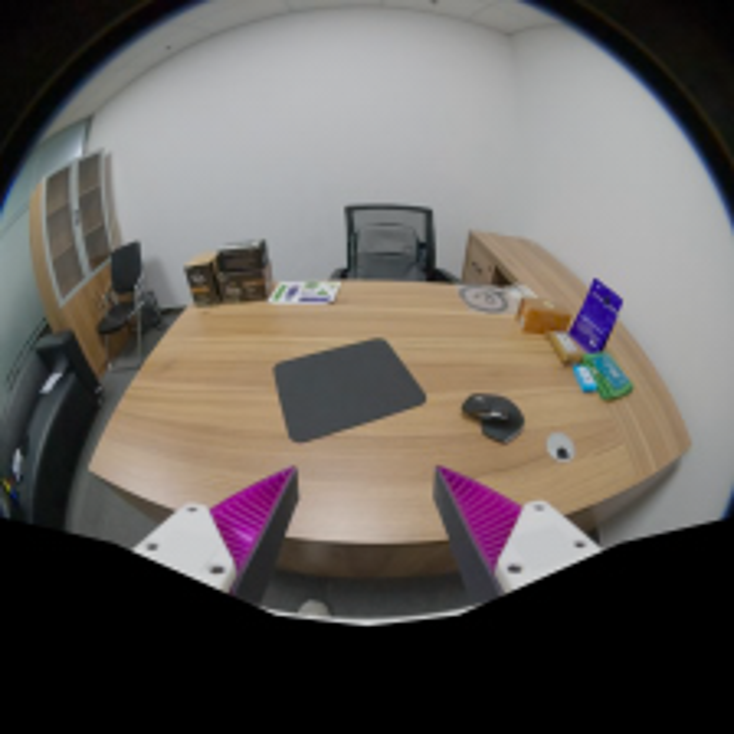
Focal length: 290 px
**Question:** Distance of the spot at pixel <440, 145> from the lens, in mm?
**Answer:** 1370 millimeters.

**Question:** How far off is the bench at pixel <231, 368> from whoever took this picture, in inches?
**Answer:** I'd say 22.9 inches.

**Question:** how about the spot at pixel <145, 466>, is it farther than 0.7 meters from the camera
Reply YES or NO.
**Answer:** NO

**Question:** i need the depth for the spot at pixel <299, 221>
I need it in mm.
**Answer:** Approximately 1754 millimeters.

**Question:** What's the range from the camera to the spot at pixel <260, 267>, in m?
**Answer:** It's about 0.727 meters away.

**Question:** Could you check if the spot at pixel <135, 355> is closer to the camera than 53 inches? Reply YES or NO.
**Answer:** NO

